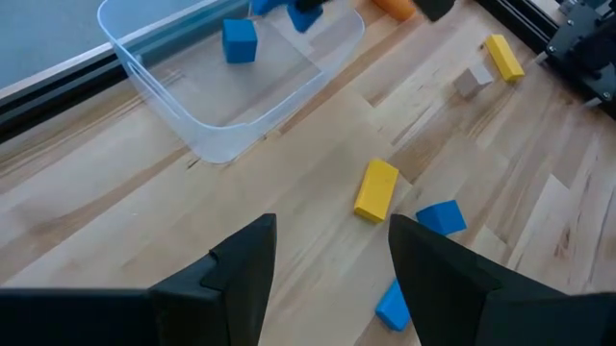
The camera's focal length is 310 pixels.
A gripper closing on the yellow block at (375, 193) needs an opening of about 3 cm.
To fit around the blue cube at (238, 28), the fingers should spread 3 cm.
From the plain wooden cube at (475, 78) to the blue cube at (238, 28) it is 29 cm.
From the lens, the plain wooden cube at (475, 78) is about 39 cm away.
